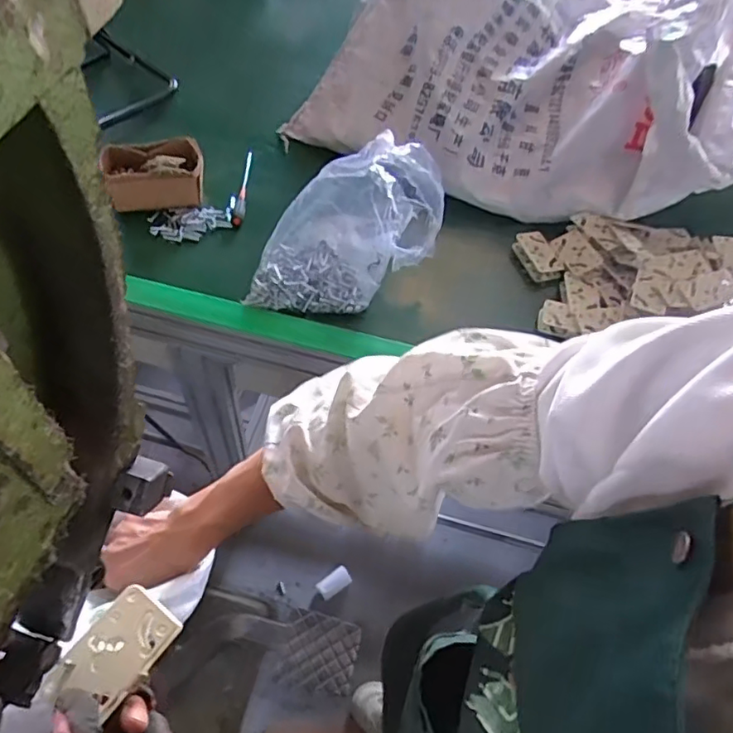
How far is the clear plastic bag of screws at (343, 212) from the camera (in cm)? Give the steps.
Endpoints: (256, 306), (419, 144)
Real span ≈ 29.2 cm
Span in pixels = √((419 − 256)² + (306 − 144)²) = 230 px
Focal length ≈ 580 px
Depth = focal length × real span ÷ span in pixels = 580 × 29.2 ÷ 230 = 73.6 cm
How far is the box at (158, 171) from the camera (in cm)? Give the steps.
Endpoints: (102, 175), (203, 175)
Real span ≈ 15.5 cm
Span in pixels = 203 − 102 = 101 px
Depth = focal length × real span ÷ span in pixels = 580 × 15.5 ÷ 101 = 89.0 cm
